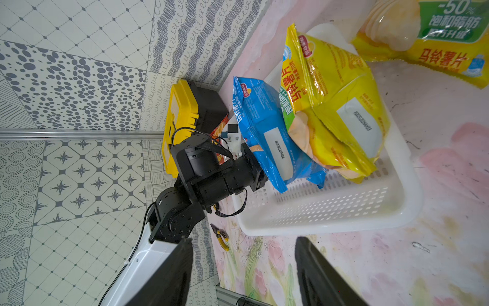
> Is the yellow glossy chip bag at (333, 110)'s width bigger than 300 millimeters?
Nope.
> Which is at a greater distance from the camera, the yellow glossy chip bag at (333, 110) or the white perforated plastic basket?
The white perforated plastic basket.
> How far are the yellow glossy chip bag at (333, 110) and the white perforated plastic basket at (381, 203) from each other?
Approx. 138 millimeters.
